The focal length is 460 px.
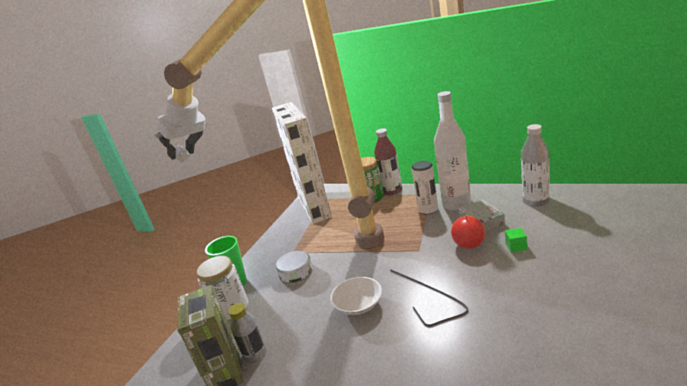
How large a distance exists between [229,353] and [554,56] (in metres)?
1.17

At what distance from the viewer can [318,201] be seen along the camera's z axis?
125.8cm

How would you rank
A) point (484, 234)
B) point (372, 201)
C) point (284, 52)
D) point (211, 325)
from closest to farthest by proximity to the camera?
1. point (211, 325)
2. point (484, 234)
3. point (372, 201)
4. point (284, 52)

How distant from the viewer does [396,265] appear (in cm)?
104.0

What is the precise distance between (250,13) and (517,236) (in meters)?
0.72

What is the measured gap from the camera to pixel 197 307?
787 mm

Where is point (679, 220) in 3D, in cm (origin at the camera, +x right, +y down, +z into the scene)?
(70.9, 5.9, 96.9)

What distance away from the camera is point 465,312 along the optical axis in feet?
2.83

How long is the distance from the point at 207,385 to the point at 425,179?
0.67 metres

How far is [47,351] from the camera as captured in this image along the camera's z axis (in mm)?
2418

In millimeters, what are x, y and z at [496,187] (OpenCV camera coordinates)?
(416, -16, 1249)

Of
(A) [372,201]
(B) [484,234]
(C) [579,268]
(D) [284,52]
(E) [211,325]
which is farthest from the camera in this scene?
(D) [284,52]

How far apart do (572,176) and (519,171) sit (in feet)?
0.52

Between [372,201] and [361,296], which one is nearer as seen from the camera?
[361,296]

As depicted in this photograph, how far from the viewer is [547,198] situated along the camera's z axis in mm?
1123

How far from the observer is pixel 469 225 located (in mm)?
1003

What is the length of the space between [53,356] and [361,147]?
197.4 centimetres

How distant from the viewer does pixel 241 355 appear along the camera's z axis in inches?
35.10

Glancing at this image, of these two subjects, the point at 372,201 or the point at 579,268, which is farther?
the point at 372,201

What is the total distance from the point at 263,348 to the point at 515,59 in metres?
1.08

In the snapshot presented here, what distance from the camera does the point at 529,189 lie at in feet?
3.66

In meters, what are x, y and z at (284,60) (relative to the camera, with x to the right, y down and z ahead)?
(-0.364, -0.820, 2.848)
